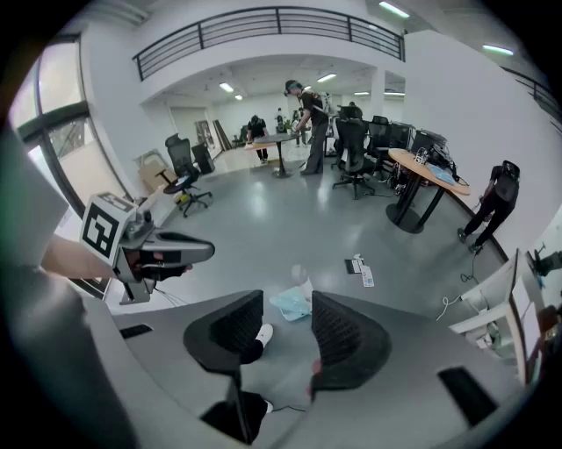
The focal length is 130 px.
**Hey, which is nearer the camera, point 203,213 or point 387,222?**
Point 387,222

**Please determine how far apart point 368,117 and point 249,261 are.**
16.0 feet

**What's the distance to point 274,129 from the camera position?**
18.9 feet

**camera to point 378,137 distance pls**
6.9 feet

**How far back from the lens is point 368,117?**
9.6 feet

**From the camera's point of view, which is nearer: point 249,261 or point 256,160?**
Point 249,261

